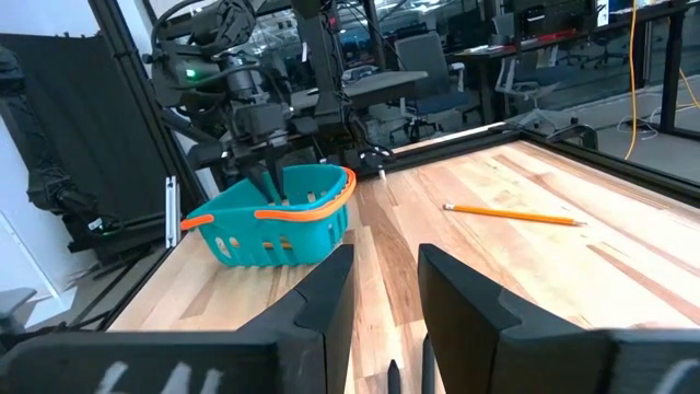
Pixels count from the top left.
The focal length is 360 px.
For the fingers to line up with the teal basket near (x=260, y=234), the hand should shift 13.9 centimeters to the left.
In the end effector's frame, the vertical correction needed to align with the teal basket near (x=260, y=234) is 16.0 centimeters down.
